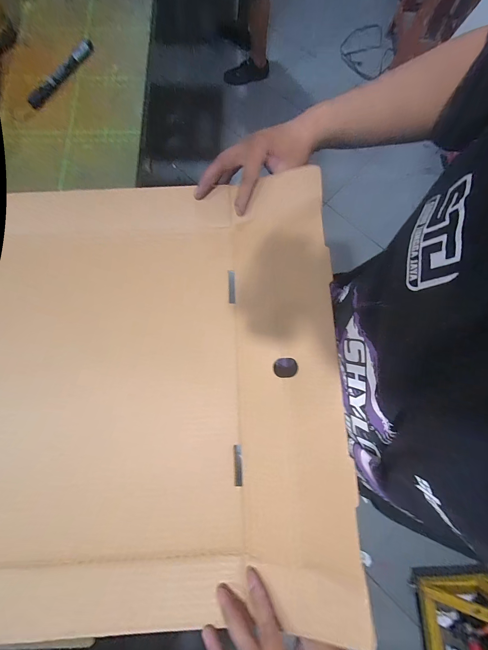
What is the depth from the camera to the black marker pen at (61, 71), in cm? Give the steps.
Edges: (92, 43), (30, 105)
Real size across the view ~ 13.1 cm
Size in the image = sqrt((92 - 30)**2 + (105 - 43)**2) = 88 px
Focal length ~ 260 px
Distance = focal length * real size / size in the image = 260 * 13.1 / 88 = 38.7 cm
